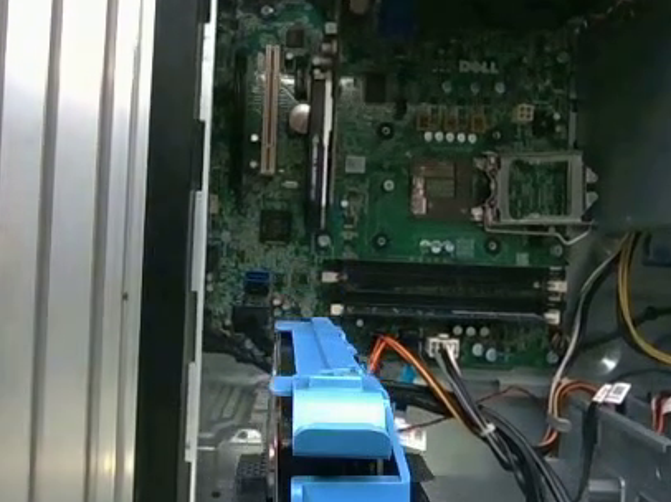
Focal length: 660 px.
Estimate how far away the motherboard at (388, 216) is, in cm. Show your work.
Actual size ~ 19.8 cm
Edges: (376, 335), (408, 41)
Size in pixels = sqrt((408 - 376)**2 + (335 - 41)**2) = 296 px
Distance = focal length * actual size / size in pixels = 660 * 19.8 / 296 = 44.1 cm
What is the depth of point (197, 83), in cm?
28.9
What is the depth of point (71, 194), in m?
0.463
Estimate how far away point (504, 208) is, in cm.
43.2
